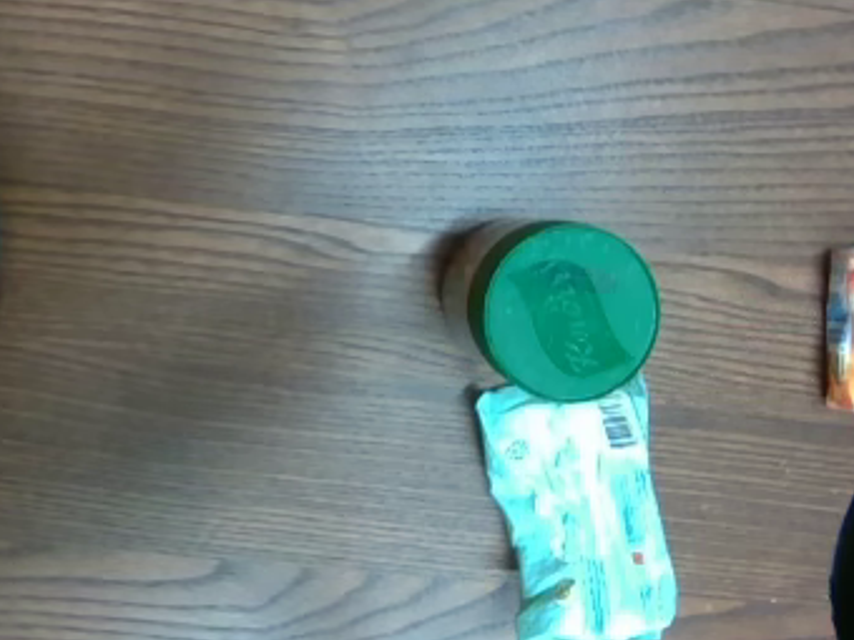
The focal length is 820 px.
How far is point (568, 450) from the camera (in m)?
0.357
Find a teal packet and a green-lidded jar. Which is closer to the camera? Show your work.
Teal packet: pixel (563, 448), depth ≈ 35.7 cm
Green-lidded jar: pixel (553, 304), depth ≈ 29.4 cm
Comparison: 29.4 < 35.7
Closer: green-lidded jar
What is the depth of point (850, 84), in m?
0.383
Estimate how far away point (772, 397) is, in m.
0.387
